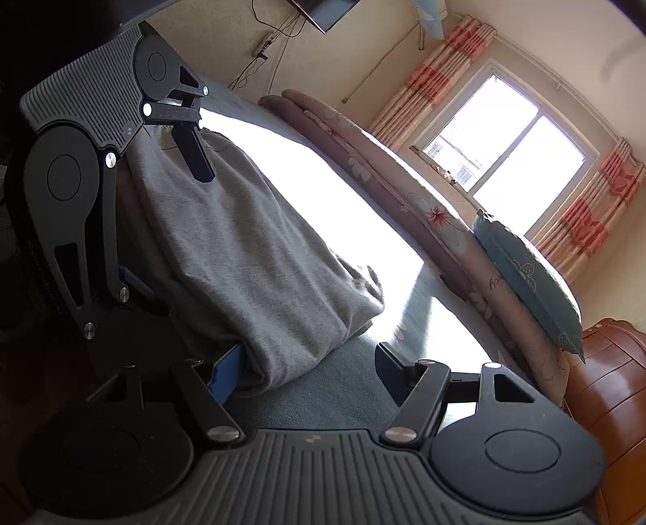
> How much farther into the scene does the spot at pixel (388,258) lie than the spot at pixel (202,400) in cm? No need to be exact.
54
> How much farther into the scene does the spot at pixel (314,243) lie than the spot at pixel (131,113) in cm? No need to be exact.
23
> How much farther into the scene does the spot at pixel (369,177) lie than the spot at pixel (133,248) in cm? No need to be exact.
98
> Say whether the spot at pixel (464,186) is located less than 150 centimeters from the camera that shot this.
no
